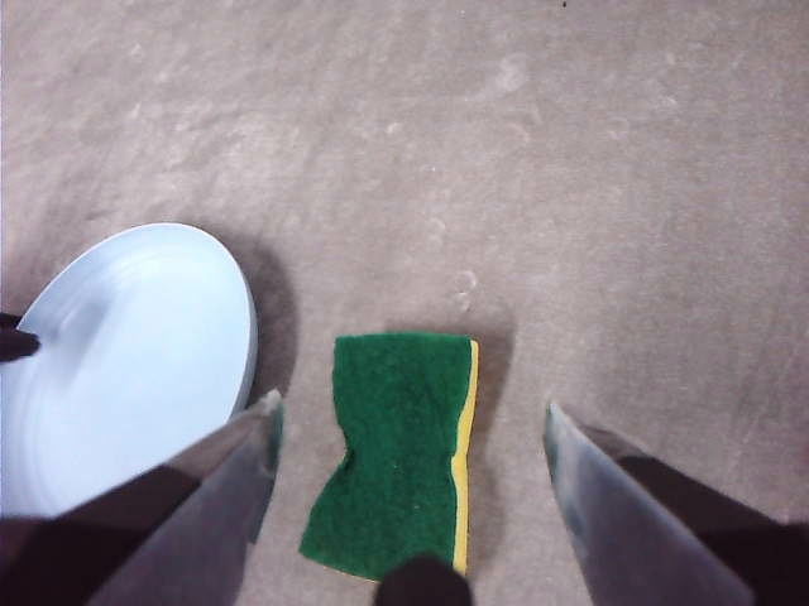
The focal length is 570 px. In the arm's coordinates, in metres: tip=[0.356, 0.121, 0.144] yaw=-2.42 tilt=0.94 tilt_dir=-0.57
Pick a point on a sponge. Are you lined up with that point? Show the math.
Sponge: at (392, 505)
Spot straight below the gripper: (522, 509)
Offset right in the image ≈ -0.047 m
Offset up in the image ≈ -0.002 m
Image right, in the arm's axes = (cos(yaw), sin(yaw)) = (cos(-2.42), sin(-2.42)) = (-0.751, -0.661)
Image up, in the arm's axes = (-sin(yaw), cos(yaw)) = (0.661, -0.751)
Move = offset right * image right + offset up * image up = -0.047 * (-0.751, -0.661) + (-0.002) * (0.661, -0.751) = (0.034, 0.033) m
New position = tip + move = (0.356, 0.121) + (0.034, 0.033) = (0.390, 0.154) m
Distance to move = sqrt(0.034^2 + 0.033^2) = 0.047 m
Lined up (within 0.02 m)? 0.047 >= 0.02, so no
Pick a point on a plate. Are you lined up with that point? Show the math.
Plate: at (142, 366)
Spot straight below the gripper: (522, 509)
Offset right in the image ≈ -0.226 m
Offset up in the image ≈ 0.095 m
Image right, in the arm's axes = (cos(yaw), sin(yaw)) = (cos(-2.42), sin(-2.42)) = (-0.751, -0.661)
Image up, in the arm's axes = (-sin(yaw), cos(yaw)) = (0.661, -0.751)
Move = offset right * image right + offset up * image up = -0.226 * (-0.751, -0.661) + 0.095 * (0.661, -0.751) = (0.233, 0.078) m
New position = tip + move = (0.356, 0.121) + (0.233, 0.078) = (0.589, 0.199) m
Distance to move = sqrt(0.233^2 + 0.078^2) = 0.246 m
Lined up (within 0.02 m)? 0.246 >= 0.02, so no
